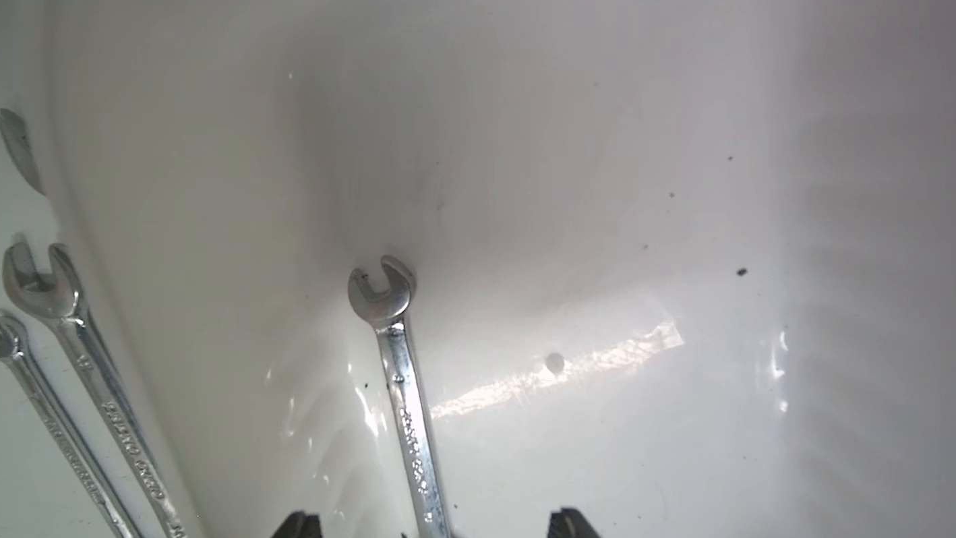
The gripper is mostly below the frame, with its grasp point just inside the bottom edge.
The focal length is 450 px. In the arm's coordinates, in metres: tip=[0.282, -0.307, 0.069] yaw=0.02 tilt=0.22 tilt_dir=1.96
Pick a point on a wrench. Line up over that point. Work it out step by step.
Wrench: at (408, 414)
Spot straight below the gripper: (452, 391)
Offset right in the image ≈ -0.014 m
Offset up in the image ≈ -0.010 m
Image right, in the arm's axes = (cos(yaw), sin(yaw)) = (cos(0.02), sin(0.02)) = (1.000, 0.020)
Image up, in the arm's axes = (-sin(yaw), cos(yaw)) = (-0.020, 1.000)
Move = offset right × image right + offset up × image up = -0.014 × (1.000, 0.020) + (-0.010) × (-0.020, 1.000) = (-0.014, -0.010) m
New position = tip + move = (0.282, -0.307) + (-0.014, -0.010) = (0.268, -0.317) m
Distance to move = √((-0.014)² + (-0.010)²) = 0.017 m
Lined up before the move (within 0.02 m)? 0.017 < 0.02, so yes
